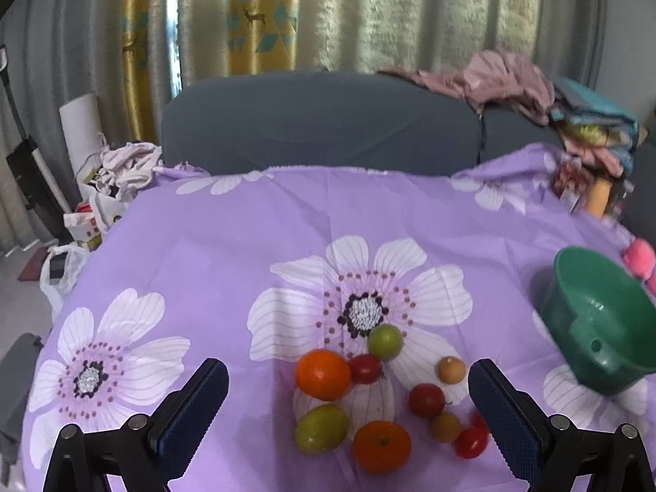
### Which of the green round fruit @ [384, 341] or the purple flowered cloth @ [238, 284] is the shorter distance from the camera? Format: JSON
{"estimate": "green round fruit"}

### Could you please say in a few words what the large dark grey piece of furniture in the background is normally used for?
Sitting and relaxing

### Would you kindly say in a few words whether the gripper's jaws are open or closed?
Open, spread apart

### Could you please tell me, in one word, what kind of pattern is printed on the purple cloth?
Floral

